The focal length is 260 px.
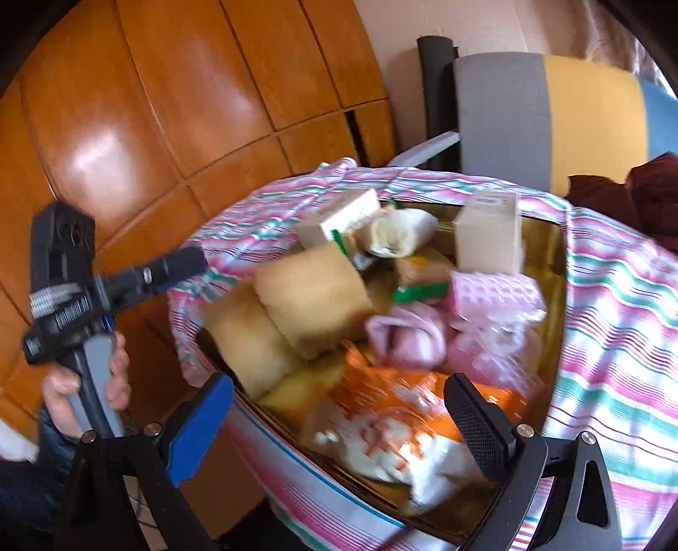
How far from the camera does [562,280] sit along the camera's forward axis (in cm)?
18.3

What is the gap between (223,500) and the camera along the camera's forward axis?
0.622 m

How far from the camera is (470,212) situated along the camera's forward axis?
7.14 inches

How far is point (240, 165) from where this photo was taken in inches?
31.09

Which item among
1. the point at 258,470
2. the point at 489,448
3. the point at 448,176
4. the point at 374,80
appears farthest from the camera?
the point at 374,80

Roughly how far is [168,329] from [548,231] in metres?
1.032

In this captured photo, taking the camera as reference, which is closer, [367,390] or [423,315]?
[367,390]

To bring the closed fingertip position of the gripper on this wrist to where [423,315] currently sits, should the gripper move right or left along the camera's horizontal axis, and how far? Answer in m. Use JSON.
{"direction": "right", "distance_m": 0.055}

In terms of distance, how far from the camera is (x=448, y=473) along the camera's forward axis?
4.04 inches

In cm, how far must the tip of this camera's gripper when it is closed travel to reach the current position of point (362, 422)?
2.9

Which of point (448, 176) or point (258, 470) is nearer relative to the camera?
point (258, 470)

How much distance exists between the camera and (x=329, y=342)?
21.5cm

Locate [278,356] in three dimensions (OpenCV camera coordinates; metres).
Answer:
(-0.050, 0.049, 0.210)

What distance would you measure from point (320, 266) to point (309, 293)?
22 mm

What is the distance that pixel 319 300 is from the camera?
0.196m

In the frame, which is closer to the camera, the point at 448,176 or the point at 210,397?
the point at 210,397

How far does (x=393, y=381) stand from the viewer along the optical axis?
12.6 cm

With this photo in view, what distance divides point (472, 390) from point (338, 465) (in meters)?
0.084

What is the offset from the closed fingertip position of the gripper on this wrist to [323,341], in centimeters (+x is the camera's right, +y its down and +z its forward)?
(-1.3, 0.0, 8.3)

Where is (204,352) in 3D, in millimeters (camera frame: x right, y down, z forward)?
(-121, 49, 209)

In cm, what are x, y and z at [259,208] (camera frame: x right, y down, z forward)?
(-20.4, -23.1, 62.5)

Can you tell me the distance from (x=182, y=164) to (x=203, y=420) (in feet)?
2.857

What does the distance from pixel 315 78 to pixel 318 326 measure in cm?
113.7

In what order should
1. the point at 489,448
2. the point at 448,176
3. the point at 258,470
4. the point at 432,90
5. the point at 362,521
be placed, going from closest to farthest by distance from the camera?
the point at 489,448 → the point at 362,521 → the point at 258,470 → the point at 448,176 → the point at 432,90

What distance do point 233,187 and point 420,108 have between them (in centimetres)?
103.6

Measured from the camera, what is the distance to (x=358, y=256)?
269 millimetres

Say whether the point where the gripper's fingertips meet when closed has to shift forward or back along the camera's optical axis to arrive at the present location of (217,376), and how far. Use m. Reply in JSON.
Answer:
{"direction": "back", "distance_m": 0.031}
